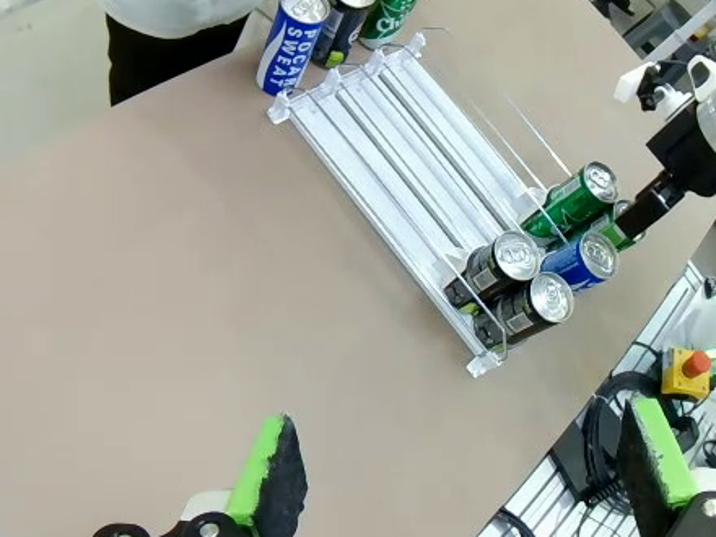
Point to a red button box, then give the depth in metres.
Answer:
(689, 368), 0.830 metres

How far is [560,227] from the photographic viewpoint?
66.1 centimetres

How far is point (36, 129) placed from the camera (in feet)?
4.730

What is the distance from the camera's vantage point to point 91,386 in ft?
1.633

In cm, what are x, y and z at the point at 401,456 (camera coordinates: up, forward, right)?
(-18.9, 57.2, 4.1)

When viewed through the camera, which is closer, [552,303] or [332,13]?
[552,303]

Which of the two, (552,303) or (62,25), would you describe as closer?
(552,303)

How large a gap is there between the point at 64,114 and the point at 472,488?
1468 millimetres

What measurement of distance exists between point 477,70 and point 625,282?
1.198 ft

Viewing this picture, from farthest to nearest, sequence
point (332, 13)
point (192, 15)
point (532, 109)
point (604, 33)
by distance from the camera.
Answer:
point (604, 33) > point (532, 109) > point (192, 15) > point (332, 13)

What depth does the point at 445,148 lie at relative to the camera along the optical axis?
0.717 meters

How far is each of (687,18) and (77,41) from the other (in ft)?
7.947

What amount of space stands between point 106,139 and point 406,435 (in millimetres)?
439

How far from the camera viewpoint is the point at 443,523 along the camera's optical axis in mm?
561

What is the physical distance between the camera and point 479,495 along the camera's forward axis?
58.3 centimetres

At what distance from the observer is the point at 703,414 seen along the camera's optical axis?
899mm

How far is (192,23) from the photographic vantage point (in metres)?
0.750

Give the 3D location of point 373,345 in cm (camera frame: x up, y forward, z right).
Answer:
(-8.0, 60.4, 1.5)
